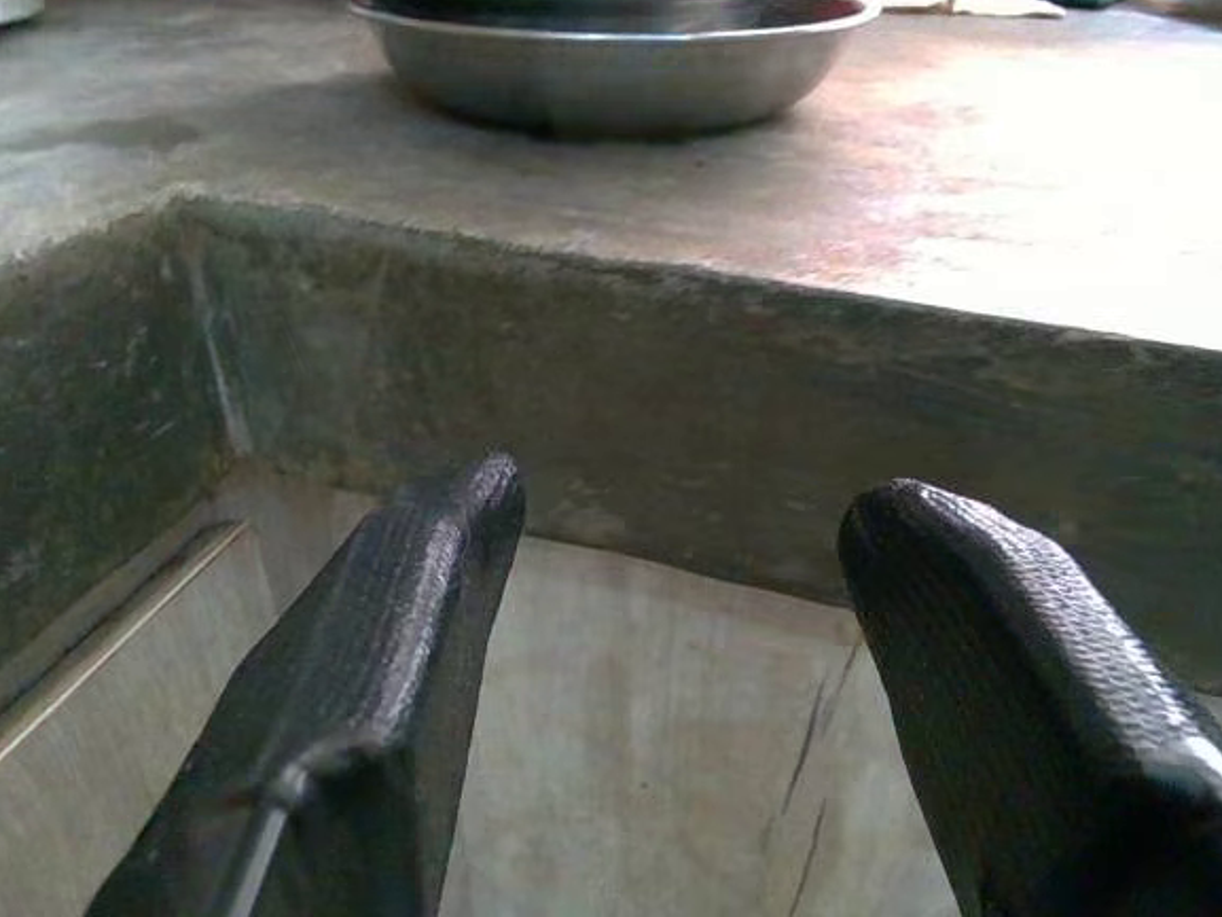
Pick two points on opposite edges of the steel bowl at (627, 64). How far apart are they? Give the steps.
Physical size ~ 12.5 cm
Opposite edges: (397, 74), (835, 56)
Apparent size = sqrt((835 - 397)**2 + (74 - 56)**2) = 438 px
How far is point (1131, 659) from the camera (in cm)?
6.4
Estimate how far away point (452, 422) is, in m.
0.204
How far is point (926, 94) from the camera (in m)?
0.311
